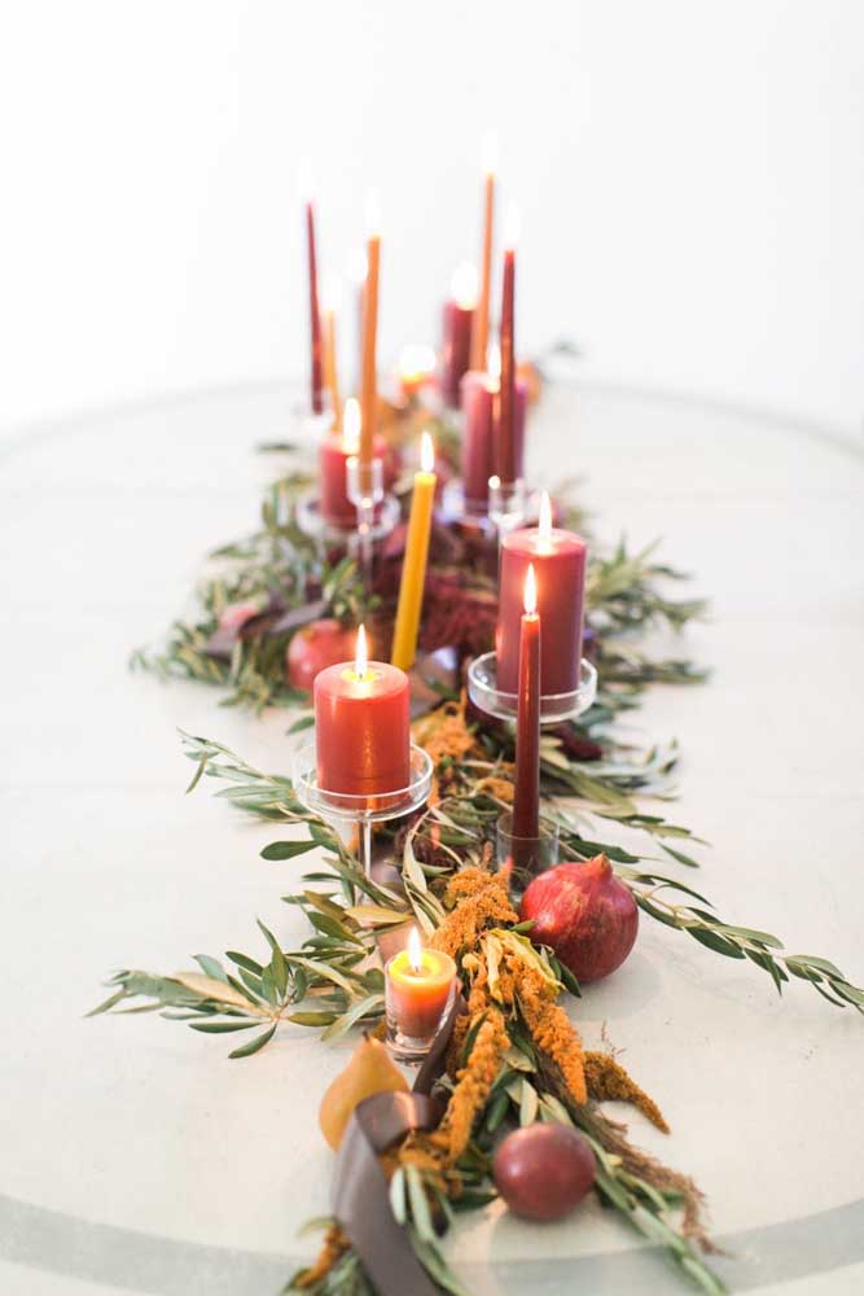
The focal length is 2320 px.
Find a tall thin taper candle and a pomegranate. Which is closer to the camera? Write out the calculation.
Tall thin taper candle: pixel (369, 347), depth ≈ 216.8 cm
Pomegranate: pixel (583, 916), depth ≈ 157.6 cm
Depths: 157.6 < 216.8
Closer to the camera: pomegranate
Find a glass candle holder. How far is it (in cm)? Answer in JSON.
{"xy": [416, 999], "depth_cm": 150.2}
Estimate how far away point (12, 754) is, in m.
1.970
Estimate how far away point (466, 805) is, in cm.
176.4
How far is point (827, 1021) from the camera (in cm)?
159.5
